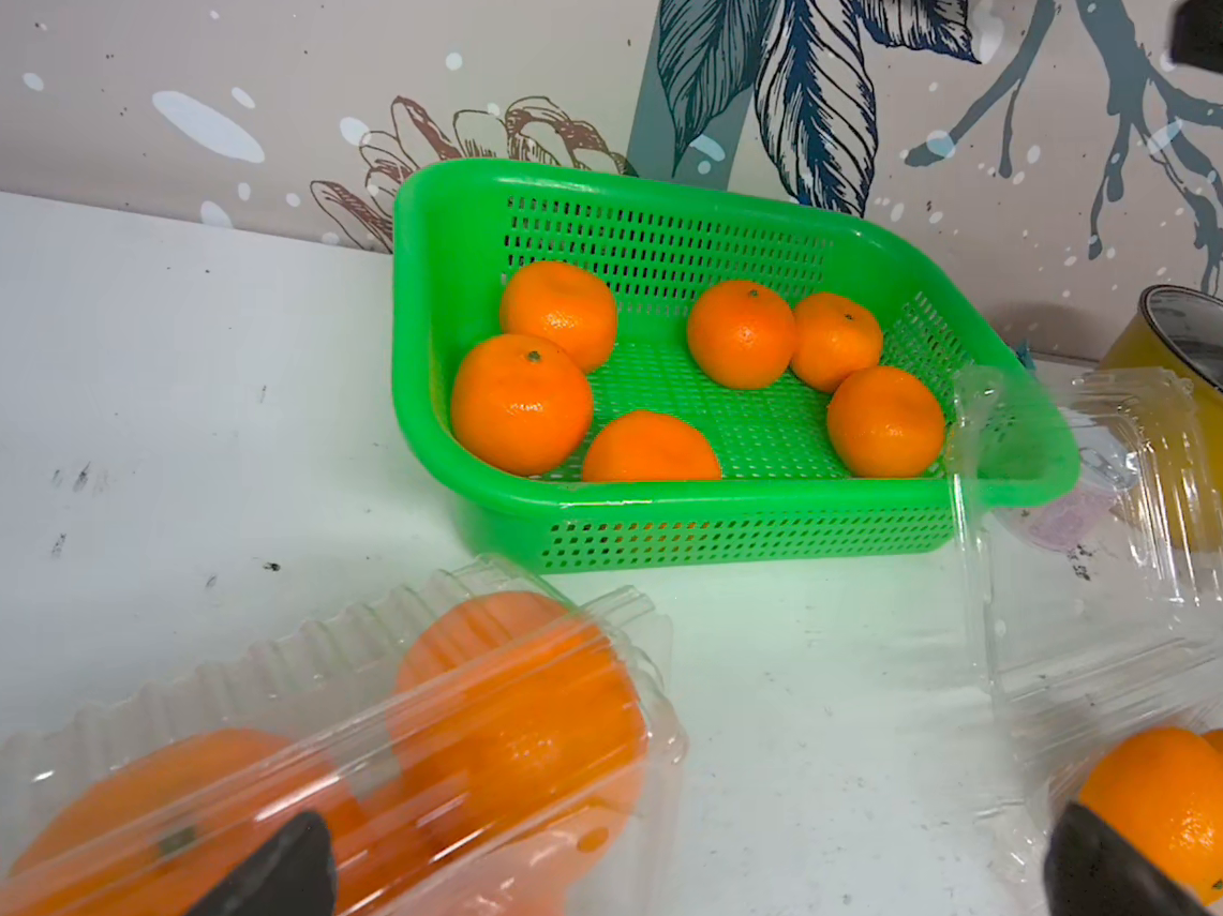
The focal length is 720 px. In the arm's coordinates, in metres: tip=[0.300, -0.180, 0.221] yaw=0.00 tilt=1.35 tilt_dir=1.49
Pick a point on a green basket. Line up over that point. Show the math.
Green basket: pixel (485, 218)
Going straight down, the gripper lands: below the image
Offset right in the image: about -0.088 m
Offset up in the image: about 0.388 m
Image right, in the arm's axes = (cos(yaw), sin(yaw)) = (cos(0.00), sin(0.00)) = (1.000, 0.000)
Image up, in the arm's axes = (-sin(yaw), cos(yaw)) = (0.000, 1.000)
Move = offset right * image right + offset up * image up = -0.088 * (1.000, 0.000) + 0.388 * (0.000, 1.000) = (-0.088, 0.388) m
Target = tip + move = (0.300, -0.180) + (-0.088, 0.388) = (0.212, 0.208) m
Length of the move = sqrt((-0.088)^2 + 0.388^2) = 0.398 m
Lined up already (within 0.02 m)? 0.398 >= 0.02, so no
